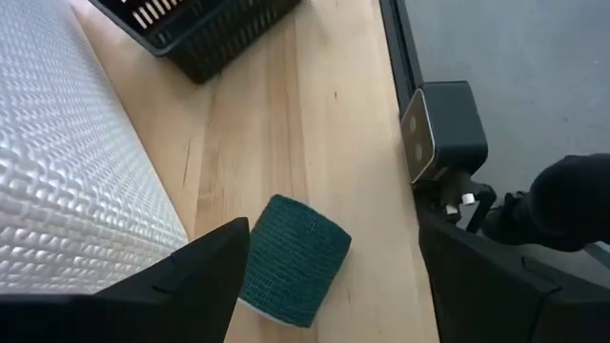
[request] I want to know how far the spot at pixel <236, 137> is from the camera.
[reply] 22.5 centimeters or so.
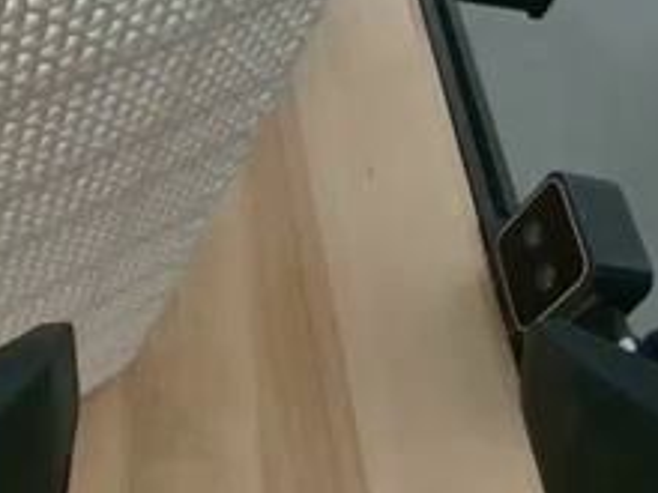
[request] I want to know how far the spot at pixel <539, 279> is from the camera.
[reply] 35.1 centimeters or so.
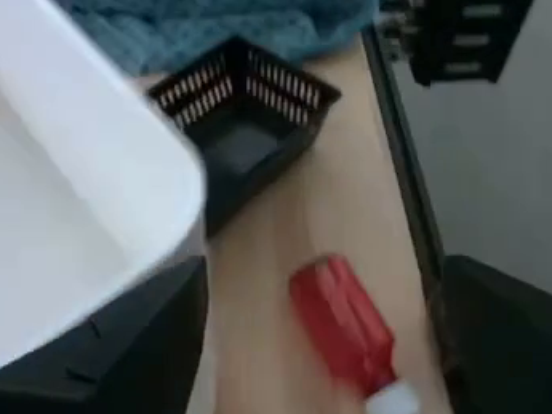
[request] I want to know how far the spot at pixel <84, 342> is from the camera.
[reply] 6.8 centimeters or so.
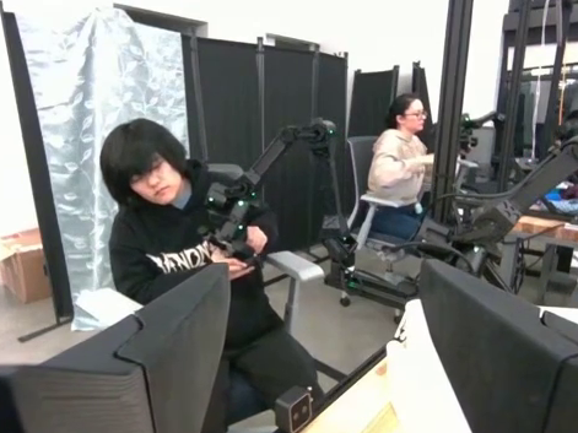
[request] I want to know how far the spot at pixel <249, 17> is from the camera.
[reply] 345.4 centimeters or so.
